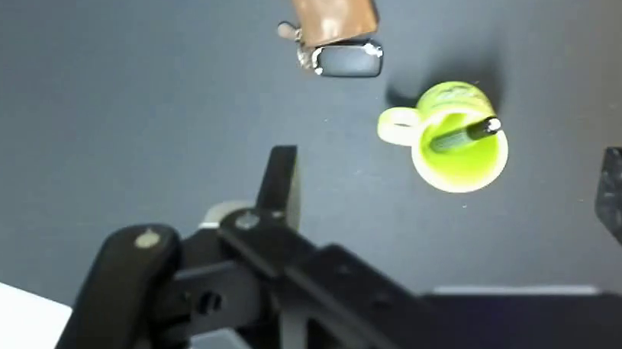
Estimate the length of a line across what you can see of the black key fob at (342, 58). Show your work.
Actual size ≈ 7.9 cm
Opposite edges: (309, 58), (382, 58)
Apparent size = 382 - 309 = 73 px
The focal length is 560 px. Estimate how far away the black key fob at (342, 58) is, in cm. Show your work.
Depth = focal length * actual size / apparent size = 560 * 7.9 / 73 = 60.6 cm
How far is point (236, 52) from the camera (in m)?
0.623
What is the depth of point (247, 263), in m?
0.104
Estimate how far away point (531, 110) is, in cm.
60.8
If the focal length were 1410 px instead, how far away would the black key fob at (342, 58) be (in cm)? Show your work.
Depth = focal length * actual size / apparent size = 1410 * 7.9 / 73 = 152.6 cm
